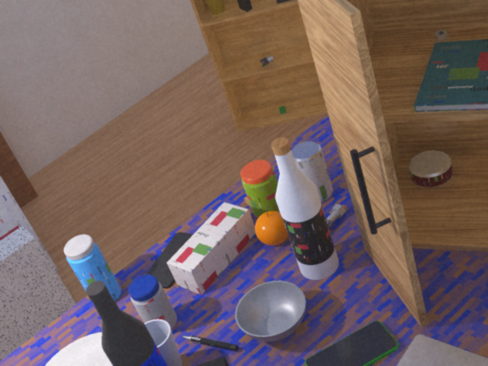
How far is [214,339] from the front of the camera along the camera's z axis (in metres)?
1.428

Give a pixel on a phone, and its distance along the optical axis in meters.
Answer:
(357, 348), 1.309 meters

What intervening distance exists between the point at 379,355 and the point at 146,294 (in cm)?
43.0

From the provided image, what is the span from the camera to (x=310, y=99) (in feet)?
12.162

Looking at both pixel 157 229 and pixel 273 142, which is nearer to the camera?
pixel 273 142

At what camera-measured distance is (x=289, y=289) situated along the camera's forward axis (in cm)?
142.2

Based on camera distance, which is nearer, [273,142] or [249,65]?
[273,142]

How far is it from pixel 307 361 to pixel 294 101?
2523mm

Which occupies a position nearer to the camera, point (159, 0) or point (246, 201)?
point (246, 201)

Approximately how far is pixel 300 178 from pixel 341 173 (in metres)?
0.363

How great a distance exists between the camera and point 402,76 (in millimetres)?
1360

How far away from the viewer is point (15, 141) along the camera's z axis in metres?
3.813

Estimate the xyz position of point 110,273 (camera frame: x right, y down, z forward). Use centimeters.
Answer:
(-26.8, 18.2, 156.3)

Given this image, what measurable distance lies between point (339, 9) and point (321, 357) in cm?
61.1

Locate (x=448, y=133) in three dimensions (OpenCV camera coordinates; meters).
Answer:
(0.419, -0.101, 1.590)

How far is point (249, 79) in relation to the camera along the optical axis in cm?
368.2

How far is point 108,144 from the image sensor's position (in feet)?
12.964

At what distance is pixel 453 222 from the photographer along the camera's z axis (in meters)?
1.468
